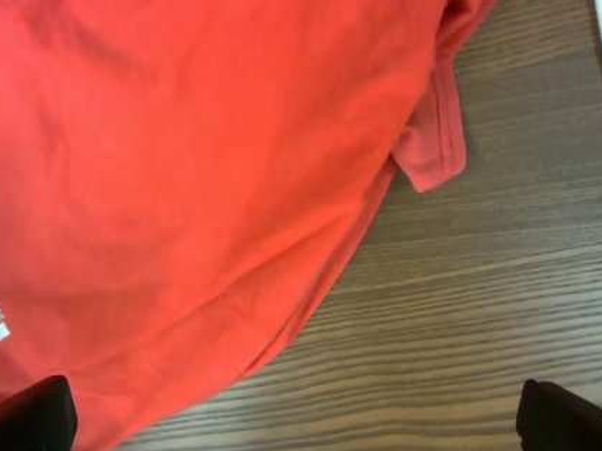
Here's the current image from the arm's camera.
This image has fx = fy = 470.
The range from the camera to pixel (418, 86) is 27.7 centimetres.
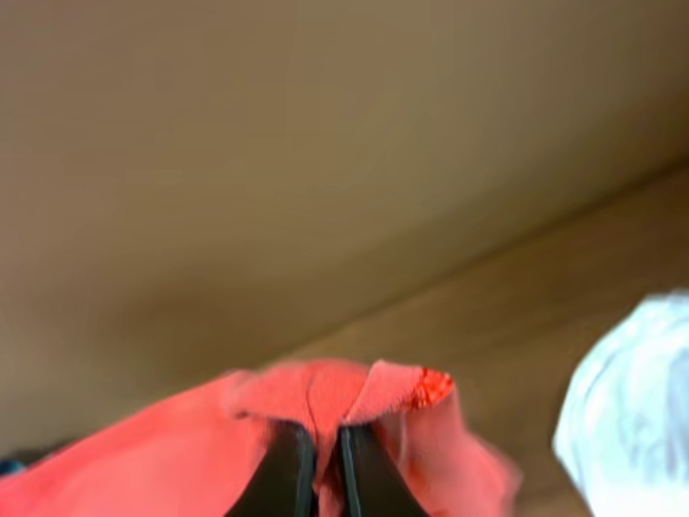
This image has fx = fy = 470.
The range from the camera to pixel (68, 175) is 36.9 centimetres.
